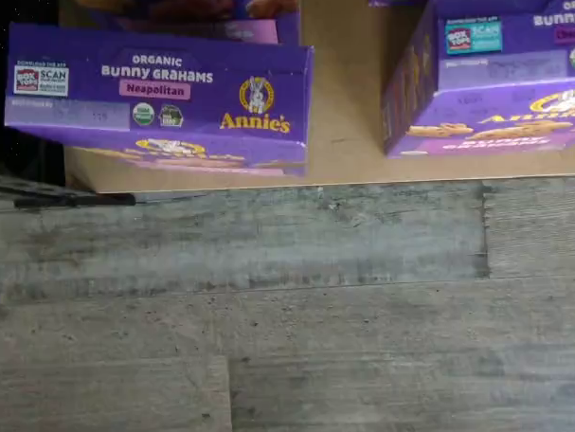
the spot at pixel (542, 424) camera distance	50.2 cm
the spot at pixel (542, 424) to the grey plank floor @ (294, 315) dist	24.1 cm
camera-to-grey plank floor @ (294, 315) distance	52.1 cm
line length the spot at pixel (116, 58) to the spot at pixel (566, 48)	19.9 cm
